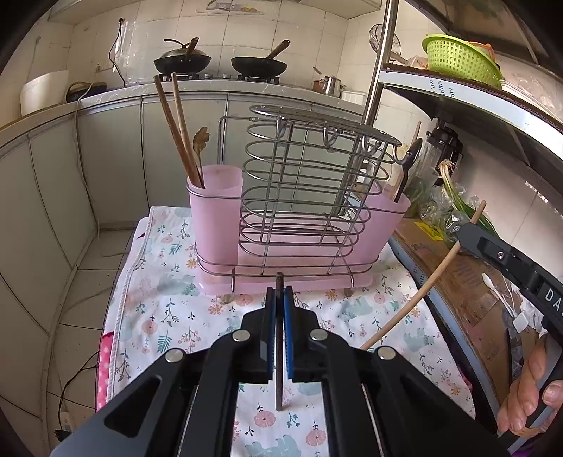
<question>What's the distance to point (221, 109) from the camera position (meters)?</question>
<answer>0.807 meters.</answer>
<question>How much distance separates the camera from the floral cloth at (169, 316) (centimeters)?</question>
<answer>Looks like 25.1 centimeters.</answer>
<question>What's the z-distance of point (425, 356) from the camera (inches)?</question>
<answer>It's about 9.7 inches away.</answer>
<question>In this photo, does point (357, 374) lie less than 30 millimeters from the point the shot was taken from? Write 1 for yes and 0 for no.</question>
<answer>0</answer>
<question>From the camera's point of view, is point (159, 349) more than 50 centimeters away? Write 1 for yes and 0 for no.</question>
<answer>0</answer>
